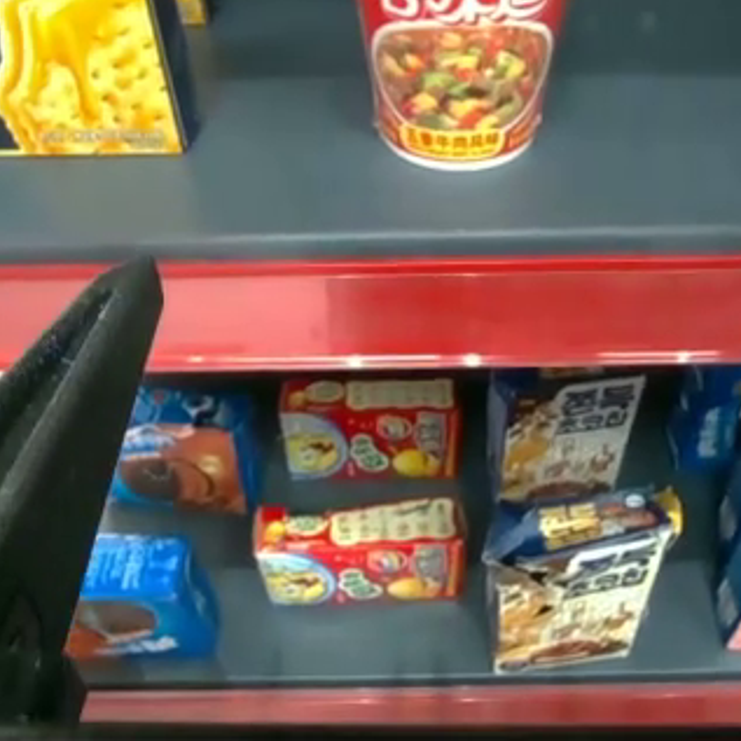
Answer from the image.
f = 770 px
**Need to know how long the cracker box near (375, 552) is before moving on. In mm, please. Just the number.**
144

